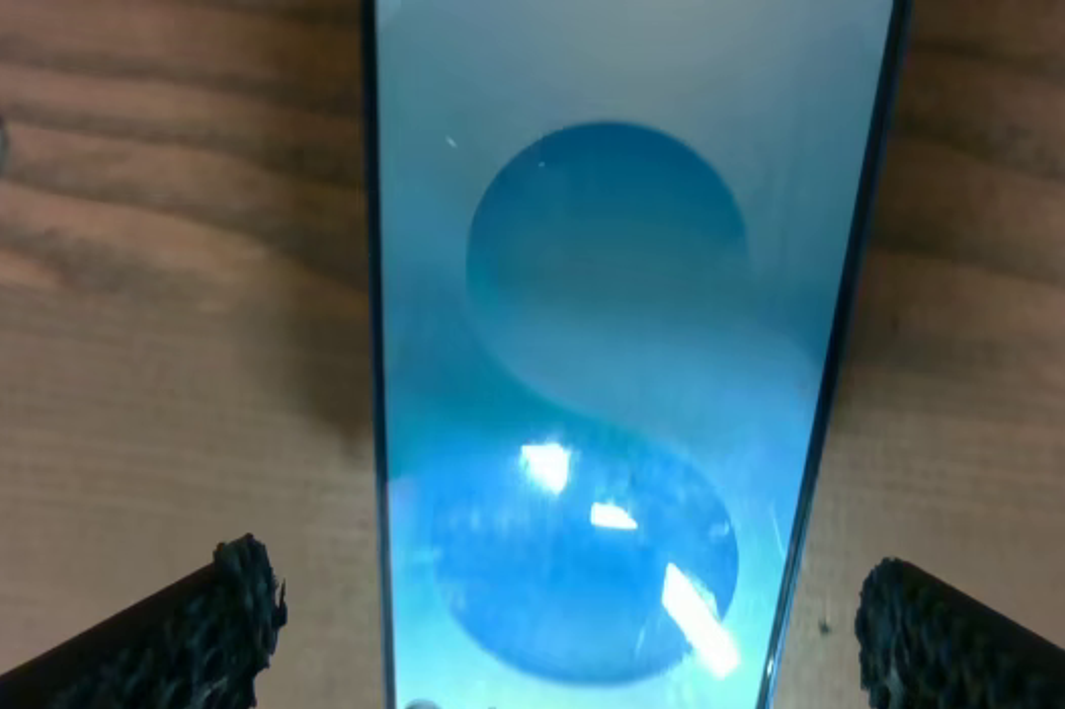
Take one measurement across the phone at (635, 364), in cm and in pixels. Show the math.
True size ≈ 7.4 cm
Edges: (375, 364), (837, 364)
Size in pixels = 837 − 375 = 462 px
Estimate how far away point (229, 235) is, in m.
0.112
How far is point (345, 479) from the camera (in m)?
0.126
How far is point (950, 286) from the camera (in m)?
0.108
